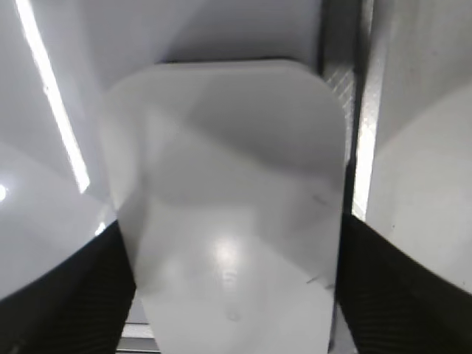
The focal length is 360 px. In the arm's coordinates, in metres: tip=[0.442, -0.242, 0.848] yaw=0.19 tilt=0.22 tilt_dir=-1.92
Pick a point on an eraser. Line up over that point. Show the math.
Eraser: at (229, 207)
Going straight down, the gripper lands at: (234, 239)
Gap right in the picture ≈ 0.000 m
Gap up in the picture ≈ 0.025 m
Picture right, in the arm's axes = (cos(yaw), sin(yaw)) = (cos(0.19), sin(0.19)) = (0.982, 0.189)
Picture up, in the arm's axes = (-sin(yaw), cos(yaw)) = (-0.189, 0.982)
Move = gap right × picture right + gap up × picture up = 0.000 × (0.982, 0.189) + 0.025 × (-0.189, 0.982) = (-0.005, 0.025) m
Goal = tip + move = (0.442, -0.242) + (-0.005, 0.025) = (0.437, -0.217) m
Distance to move = √((-0.005)² + 0.025²) = 0.025 m
Already lined up (within 0.02 m)? 0.025 ≥ 0.02, so no
